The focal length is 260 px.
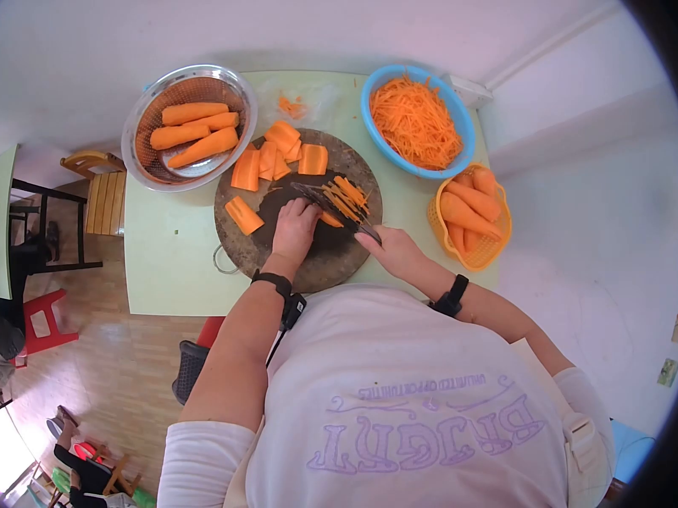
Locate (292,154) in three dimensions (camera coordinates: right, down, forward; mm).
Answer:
(-90, -199, 486)

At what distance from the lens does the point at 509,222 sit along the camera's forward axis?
0.58 meters

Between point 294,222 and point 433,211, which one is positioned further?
point 433,211

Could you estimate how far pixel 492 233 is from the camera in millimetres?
569

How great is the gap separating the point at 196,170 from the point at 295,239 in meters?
0.29

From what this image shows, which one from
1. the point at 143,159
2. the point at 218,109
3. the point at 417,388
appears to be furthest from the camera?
the point at 218,109

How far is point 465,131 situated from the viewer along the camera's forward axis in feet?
1.73

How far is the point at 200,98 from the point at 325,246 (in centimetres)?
46.1

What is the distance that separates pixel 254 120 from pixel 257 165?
9.0 centimetres

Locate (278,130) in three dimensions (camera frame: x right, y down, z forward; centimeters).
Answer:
(-11.8, -25.0, 47.4)

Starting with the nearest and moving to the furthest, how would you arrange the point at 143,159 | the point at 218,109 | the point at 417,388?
the point at 417,388, the point at 143,159, the point at 218,109

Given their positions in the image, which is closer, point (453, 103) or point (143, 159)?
point (143, 159)

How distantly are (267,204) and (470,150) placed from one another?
0.49 m

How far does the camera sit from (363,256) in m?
0.54

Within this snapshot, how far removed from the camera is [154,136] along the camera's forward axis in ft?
1.36

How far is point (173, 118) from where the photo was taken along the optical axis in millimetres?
431

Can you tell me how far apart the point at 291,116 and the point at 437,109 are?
1.107ft

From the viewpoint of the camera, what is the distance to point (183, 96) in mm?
441

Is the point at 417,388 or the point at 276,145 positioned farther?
the point at 276,145

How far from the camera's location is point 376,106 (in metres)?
0.51

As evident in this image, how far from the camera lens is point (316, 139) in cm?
50.9

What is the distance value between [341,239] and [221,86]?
1.416 ft

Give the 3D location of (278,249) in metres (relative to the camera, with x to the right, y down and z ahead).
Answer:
(-0.110, -0.008, 0.465)
